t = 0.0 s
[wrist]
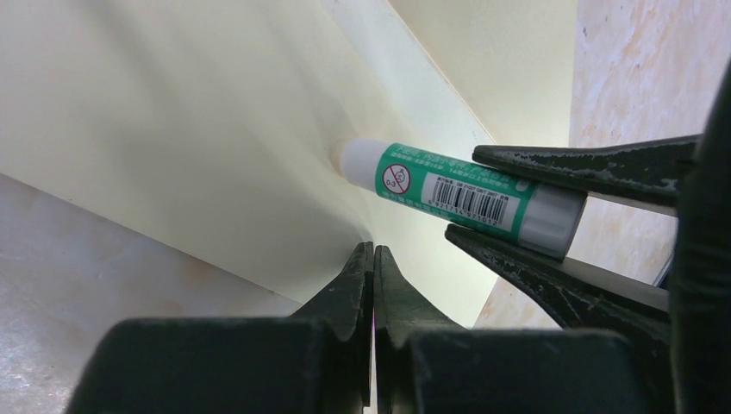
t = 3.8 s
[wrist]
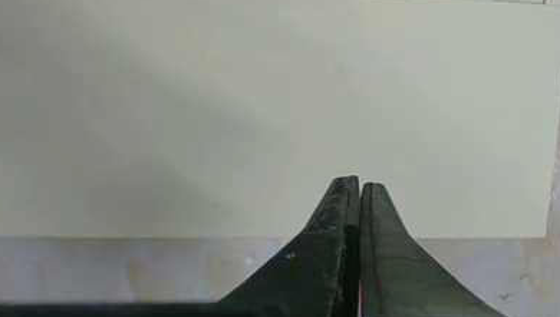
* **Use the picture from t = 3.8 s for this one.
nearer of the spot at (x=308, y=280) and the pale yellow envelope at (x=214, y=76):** The spot at (x=308, y=280)
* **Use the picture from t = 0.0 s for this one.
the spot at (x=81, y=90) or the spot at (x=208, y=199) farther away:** The spot at (x=208, y=199)
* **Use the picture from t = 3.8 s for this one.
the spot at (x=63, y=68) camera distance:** 18.1 cm
